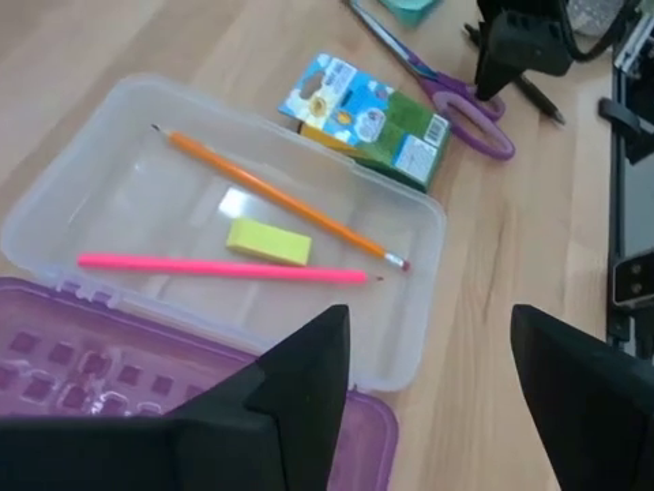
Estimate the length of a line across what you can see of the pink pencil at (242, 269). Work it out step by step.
Physical size ≈ 16.4 cm
Edge pixels: (76, 259), (370, 278)
Apparent size = √((370 - 76)² + (278 - 259)²) = 295 px
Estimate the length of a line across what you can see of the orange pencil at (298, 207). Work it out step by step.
Physical size ≈ 18.8 cm
Edge pixels: (153, 125), (407, 269)
Apparent size = √((407 - 153)² + (269 - 125)²) = 292 px
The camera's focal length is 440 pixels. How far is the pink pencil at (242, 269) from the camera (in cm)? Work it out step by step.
Distance from the camera = focal length × physical size / apparent size = 440 × 16.4 / 295 = 24.5 cm
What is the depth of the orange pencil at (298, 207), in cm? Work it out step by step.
Distance from the camera = focal length × physical size / apparent size = 440 × 18.8 / 292 = 28.3 cm
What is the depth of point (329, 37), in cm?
37.4
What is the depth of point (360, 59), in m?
0.378
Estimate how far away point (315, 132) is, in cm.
30.1
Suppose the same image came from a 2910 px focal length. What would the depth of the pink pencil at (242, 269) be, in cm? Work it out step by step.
Distance from the camera = focal length × physical size / apparent size = 2910 × 16.4 / 295 = 161.8 cm
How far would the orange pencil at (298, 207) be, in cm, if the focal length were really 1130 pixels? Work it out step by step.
Distance from the camera = focal length × physical size / apparent size = 1130 × 18.8 / 292 = 72.8 cm
